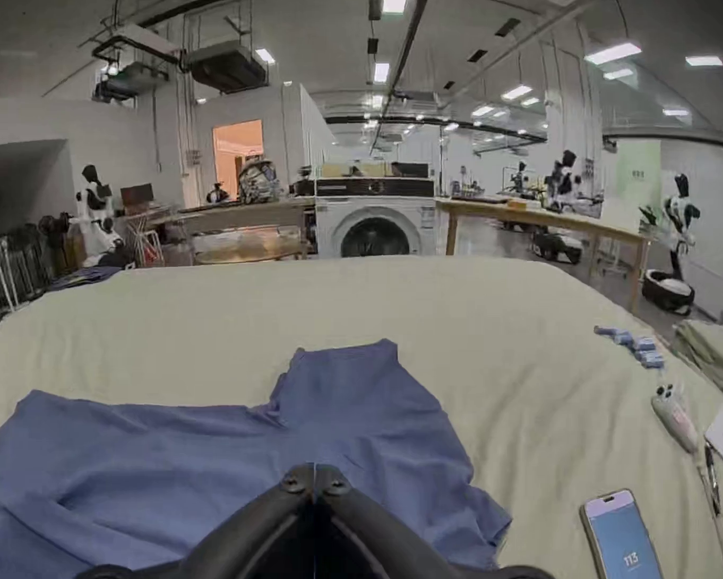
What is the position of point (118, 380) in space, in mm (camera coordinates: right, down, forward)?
(-377, 131, 351)

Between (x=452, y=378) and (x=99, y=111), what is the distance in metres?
6.490

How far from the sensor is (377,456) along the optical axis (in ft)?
0.872

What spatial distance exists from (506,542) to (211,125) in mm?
7284

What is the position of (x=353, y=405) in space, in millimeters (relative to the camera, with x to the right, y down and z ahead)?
(-7, 133, 331)

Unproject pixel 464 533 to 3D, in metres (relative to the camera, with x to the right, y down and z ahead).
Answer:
(0.095, 0.194, 0.187)

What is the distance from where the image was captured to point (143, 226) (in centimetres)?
375.6

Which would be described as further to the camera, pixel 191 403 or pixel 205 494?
pixel 191 403

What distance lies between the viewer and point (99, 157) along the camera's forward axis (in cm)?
359.4

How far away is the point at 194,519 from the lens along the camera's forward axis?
178mm

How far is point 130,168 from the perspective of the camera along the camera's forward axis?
439.9 cm

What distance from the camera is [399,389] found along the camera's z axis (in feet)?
1.144

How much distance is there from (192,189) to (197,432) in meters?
6.592

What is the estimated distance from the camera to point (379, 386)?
1.175 ft

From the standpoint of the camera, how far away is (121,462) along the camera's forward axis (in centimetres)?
21.2

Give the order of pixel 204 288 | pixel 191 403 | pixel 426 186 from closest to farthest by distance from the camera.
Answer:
pixel 191 403 → pixel 204 288 → pixel 426 186

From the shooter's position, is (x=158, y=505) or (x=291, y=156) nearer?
(x=158, y=505)

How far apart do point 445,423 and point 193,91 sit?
748.1 centimetres

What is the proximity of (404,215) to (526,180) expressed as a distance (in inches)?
224.06

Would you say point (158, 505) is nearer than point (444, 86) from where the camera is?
Yes

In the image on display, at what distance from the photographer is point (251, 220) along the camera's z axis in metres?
1.580

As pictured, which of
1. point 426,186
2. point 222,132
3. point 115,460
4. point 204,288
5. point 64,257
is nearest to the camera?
point 115,460

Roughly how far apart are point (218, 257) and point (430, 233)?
1.244 metres
